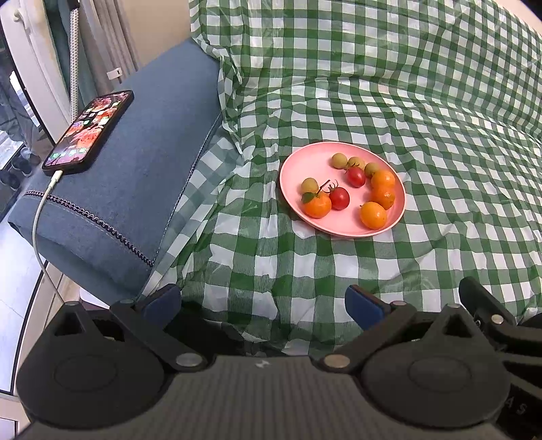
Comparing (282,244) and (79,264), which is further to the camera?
(282,244)

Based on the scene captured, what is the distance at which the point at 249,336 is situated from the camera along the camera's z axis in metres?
0.267

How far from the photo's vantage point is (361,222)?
0.343 m

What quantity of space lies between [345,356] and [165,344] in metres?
0.052

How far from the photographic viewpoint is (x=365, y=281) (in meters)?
0.294

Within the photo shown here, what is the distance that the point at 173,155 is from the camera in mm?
321

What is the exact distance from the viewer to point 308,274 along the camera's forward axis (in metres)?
0.297

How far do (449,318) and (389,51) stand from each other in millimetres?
690

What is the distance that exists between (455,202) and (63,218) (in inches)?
22.23

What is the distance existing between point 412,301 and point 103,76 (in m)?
0.956

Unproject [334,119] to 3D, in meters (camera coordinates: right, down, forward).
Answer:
(0.152, -0.233, 0.503)

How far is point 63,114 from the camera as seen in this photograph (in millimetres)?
703

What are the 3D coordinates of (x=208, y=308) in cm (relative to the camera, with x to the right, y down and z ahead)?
(-6.5, 9.4, 27.3)

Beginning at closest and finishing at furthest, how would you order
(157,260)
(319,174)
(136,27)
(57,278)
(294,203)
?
(157,260)
(294,203)
(319,174)
(136,27)
(57,278)

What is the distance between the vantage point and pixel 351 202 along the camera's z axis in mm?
364

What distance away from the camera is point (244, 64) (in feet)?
1.709

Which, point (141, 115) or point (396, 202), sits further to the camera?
point (396, 202)

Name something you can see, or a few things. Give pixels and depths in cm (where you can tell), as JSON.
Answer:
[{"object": "pink plate", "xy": [305, 162], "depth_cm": 40.8}, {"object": "blue sofa armrest", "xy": [136, 169], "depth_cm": 25.5}, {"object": "checked cloth", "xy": [423, 102], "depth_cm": 54.4}, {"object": "lit phone", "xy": [89, 129], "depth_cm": 23.6}, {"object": "white charging cable", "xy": [36, 216]}]
